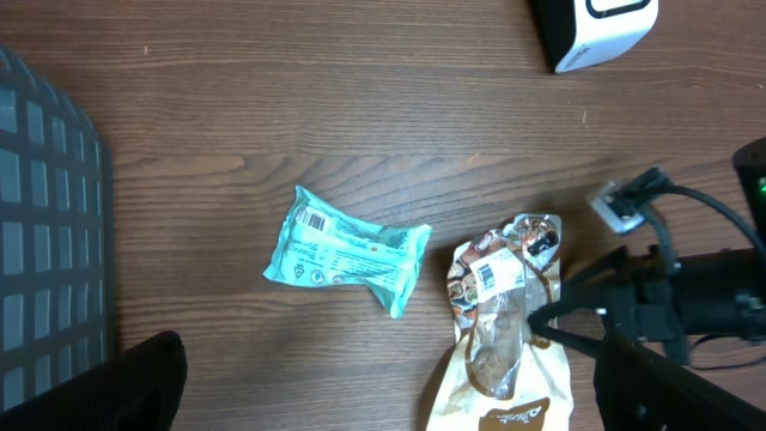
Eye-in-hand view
- Relative to my fingertips, how far to the side is the label @ (x=498, y=268)? Give it in millimeters. Reply in plain English.
- 99 millimetres to the right or so.
- tcp to the teal packet along the approach axis, how far
Give it in millimeters. Reply in plain English.
- About 210 millimetres.
- Need the left-right offset of the teal packet wrt the fingertips. Give it in millimeters. Reply in plain English.
- Around 40 millimetres to the left.
- gripper pushed 300 millimetres where it points... still short of the label @ (x=498, y=268)? Return a boolean.
- False
